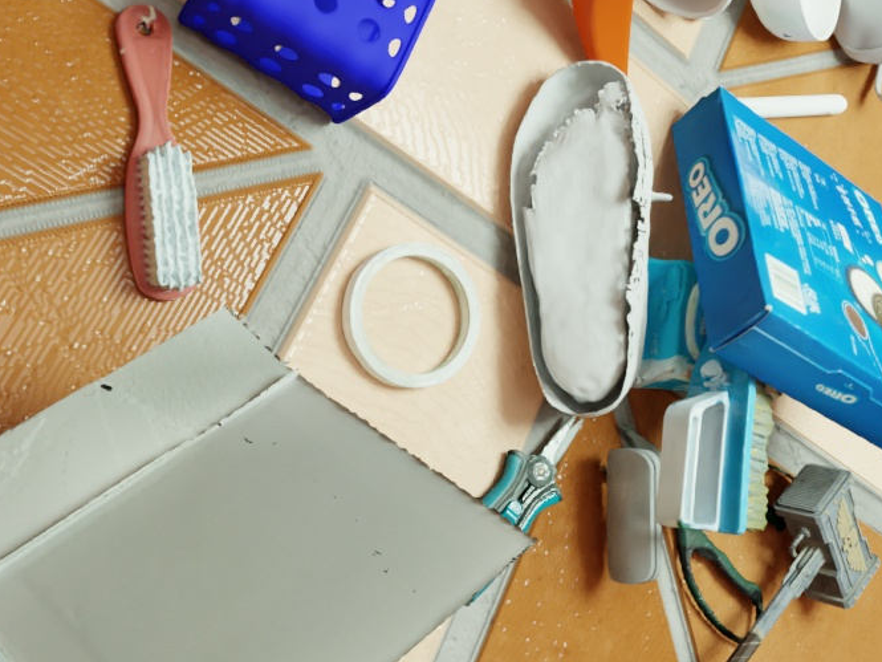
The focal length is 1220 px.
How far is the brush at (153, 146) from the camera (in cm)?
68.7
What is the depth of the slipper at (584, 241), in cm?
83.3
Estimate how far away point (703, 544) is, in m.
0.881
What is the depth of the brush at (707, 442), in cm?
80.9
